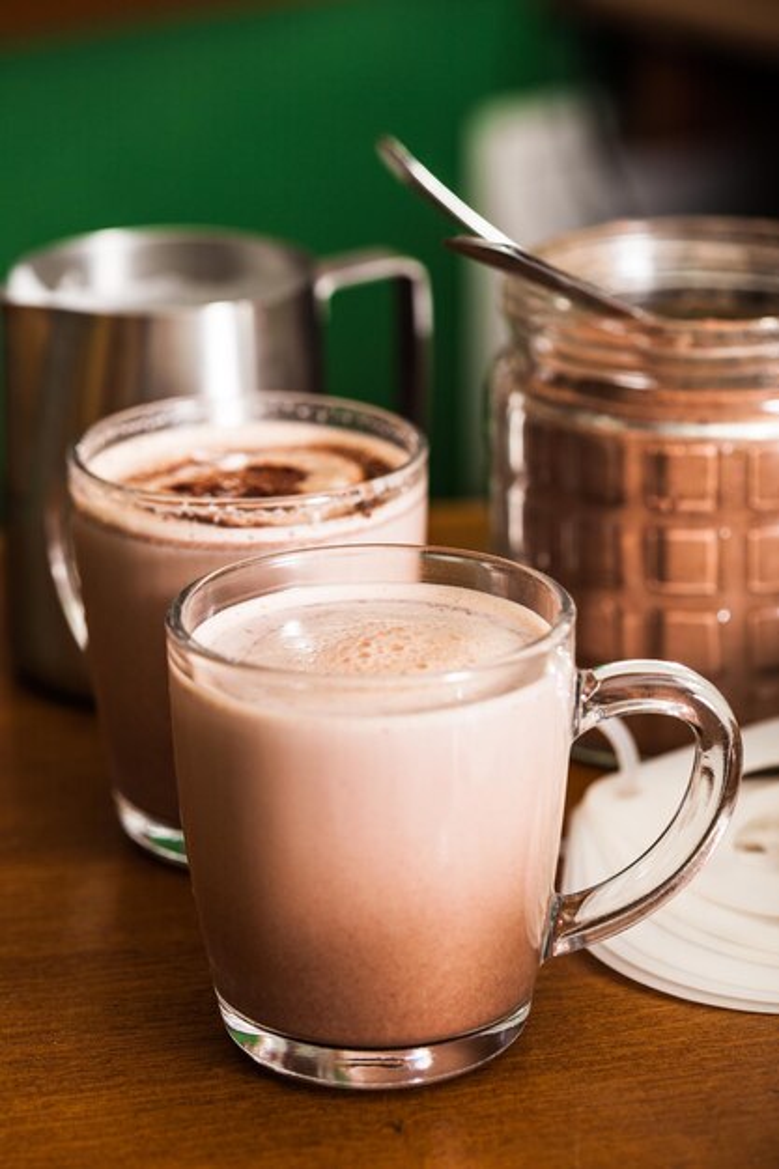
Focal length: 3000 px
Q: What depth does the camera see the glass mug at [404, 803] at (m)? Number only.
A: 0.574
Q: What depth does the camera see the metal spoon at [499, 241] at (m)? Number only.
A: 0.699
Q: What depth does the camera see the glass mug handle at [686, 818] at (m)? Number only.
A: 0.612
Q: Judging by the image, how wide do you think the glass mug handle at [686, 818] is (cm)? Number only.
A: 3.5
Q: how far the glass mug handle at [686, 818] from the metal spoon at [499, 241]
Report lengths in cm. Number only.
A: 15.9
